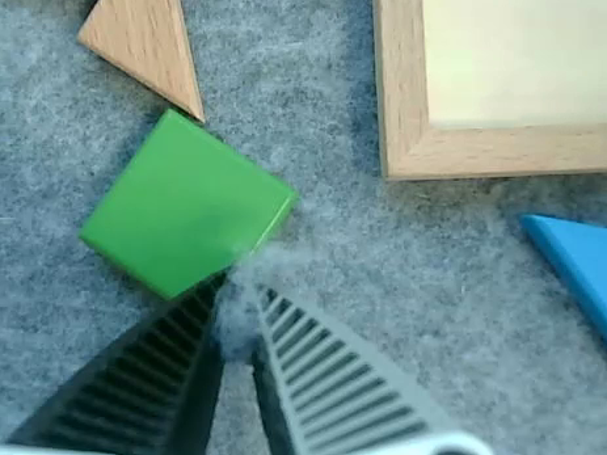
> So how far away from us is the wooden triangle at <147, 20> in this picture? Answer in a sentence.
From the viewpoint of this photo, the wooden triangle at <147, 20> is 5.1 inches away.
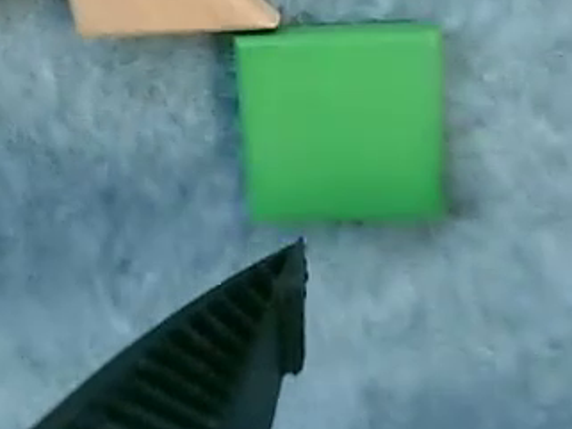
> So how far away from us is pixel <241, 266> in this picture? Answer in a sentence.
From the viewpoint of this photo, pixel <241, 266> is 6.5 inches away.
